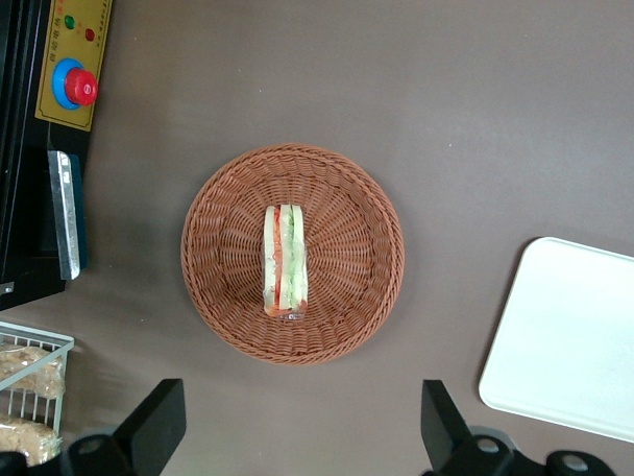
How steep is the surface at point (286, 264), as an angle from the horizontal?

40 degrees

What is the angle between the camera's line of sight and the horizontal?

81 degrees

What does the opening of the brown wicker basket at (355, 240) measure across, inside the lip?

27.6 centimeters

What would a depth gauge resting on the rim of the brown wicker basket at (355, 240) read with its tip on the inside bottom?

4.2 centimeters

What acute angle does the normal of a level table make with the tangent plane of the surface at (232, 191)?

36 degrees

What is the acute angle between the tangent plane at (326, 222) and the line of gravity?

89 degrees

